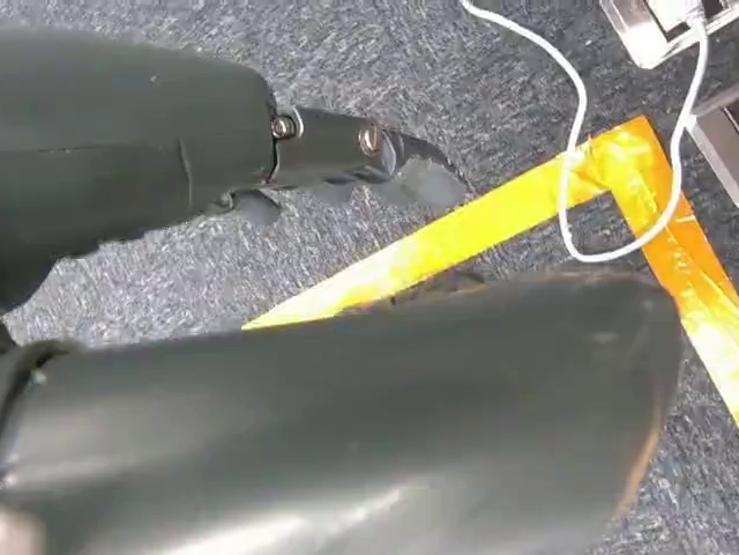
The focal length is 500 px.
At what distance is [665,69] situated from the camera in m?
0.222

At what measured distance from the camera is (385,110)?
261 millimetres

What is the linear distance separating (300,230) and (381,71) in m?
0.096

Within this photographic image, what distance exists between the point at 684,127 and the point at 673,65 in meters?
0.026

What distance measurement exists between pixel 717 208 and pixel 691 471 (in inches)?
4.80

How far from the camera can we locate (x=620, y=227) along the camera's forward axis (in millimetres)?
238

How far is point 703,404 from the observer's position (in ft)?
0.787

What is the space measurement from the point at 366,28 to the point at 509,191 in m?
0.110

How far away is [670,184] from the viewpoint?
22.9 cm

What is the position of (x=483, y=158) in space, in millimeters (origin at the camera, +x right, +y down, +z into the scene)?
(55, -58, 251)

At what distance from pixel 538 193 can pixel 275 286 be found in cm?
15.4

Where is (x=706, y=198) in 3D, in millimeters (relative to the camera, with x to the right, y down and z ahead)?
(142, -34, 225)

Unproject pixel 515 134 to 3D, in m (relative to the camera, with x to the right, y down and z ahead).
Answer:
(0.068, -0.067, 0.244)

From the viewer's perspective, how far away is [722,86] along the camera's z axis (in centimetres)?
21.6

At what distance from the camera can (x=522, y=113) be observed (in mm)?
242

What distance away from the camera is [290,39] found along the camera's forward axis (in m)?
0.270

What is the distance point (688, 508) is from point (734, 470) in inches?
1.09

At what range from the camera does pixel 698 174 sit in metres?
0.225
